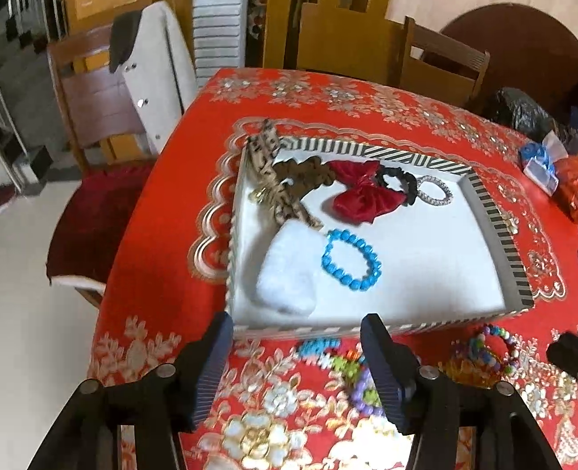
**Question:** dist the surface at (408, 358) to the surface at (190, 281)? (Unit: centimeters) Number only.
**Answer:** 20.5

**Question:** Let me know how far beyond the surface at (231, 467) the surface at (139, 141) sits along the viewing direction. (Unit: centimeters) Number only.
**Answer:** 71.6

**Question:** I wonder if the surface at (270, 294) is further away from the camera than the surface at (408, 358). True or false?
**Answer:** True.

**Question:** Which of these two is further from the camera: the surface at (299, 20), the surface at (329, 434)?
**Answer:** surface at (299, 20)

**Question:** What's the camera depth reading for the surface at (190, 281)? (Unit: centimeters) Number only.
**Answer:** 23.7

**Question:** Say how far the surface at (139, 141) is from the surface at (270, 294). (Unit: centimeters) Number only.
**Answer:** 94.3

**Question:** How far are the surface at (329, 434) and the surface at (231, 467) from each other? (Unit: centimeters) Number only.
**Answer:** 8.2

